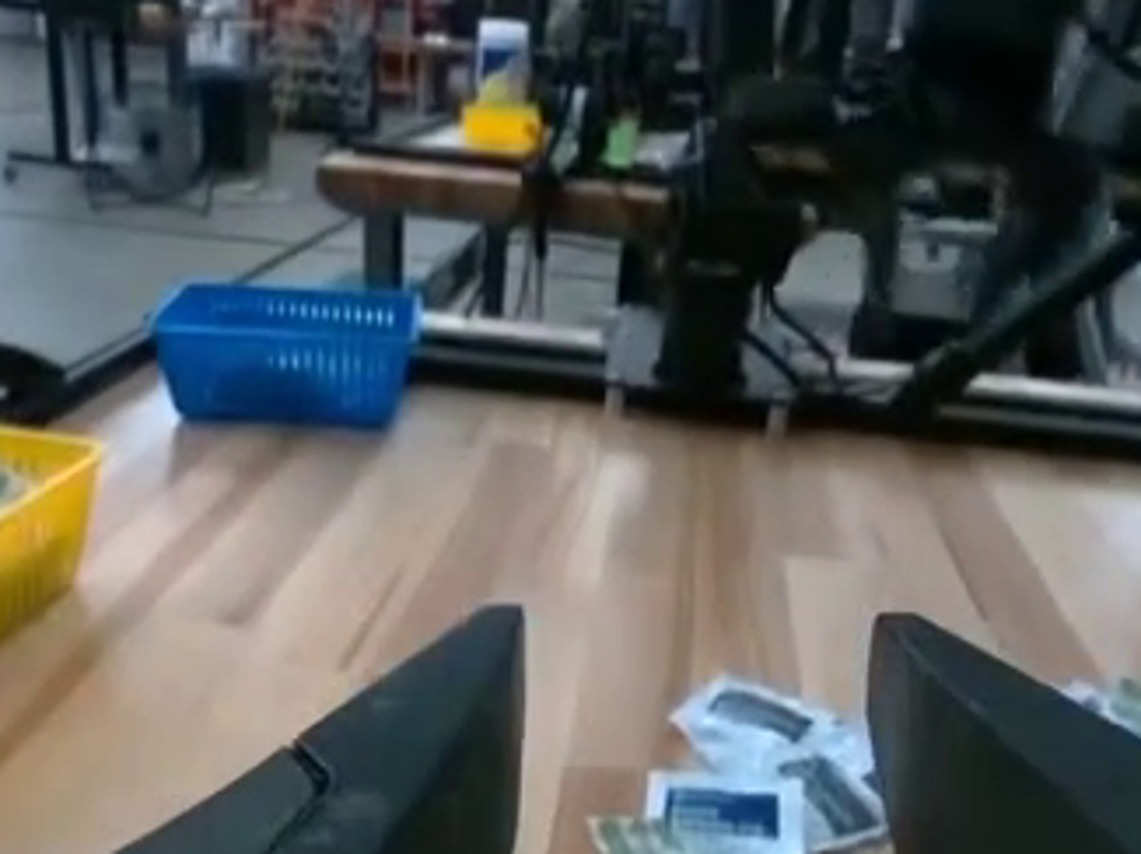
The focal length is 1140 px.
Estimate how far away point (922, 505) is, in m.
0.653
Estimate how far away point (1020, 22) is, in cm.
40.3
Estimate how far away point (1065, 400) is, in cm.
79.4
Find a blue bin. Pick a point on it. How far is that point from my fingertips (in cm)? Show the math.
Where the fingertips would meet: at (717, 685), depth ≈ 11.0 cm
Blue bin: at (292, 355), depth ≈ 66.2 cm
Forward = object depth − fingertip depth = 66.2 − 11.0 = 55.2 cm
Right of the fingertips ≈ -19.7 cm
Down from the fingertips ≈ -9.5 cm
Total distance = √(forward² + right² + down²) = √(55.2² + (-19.7)² + (-9.5)²) = 59.4 cm
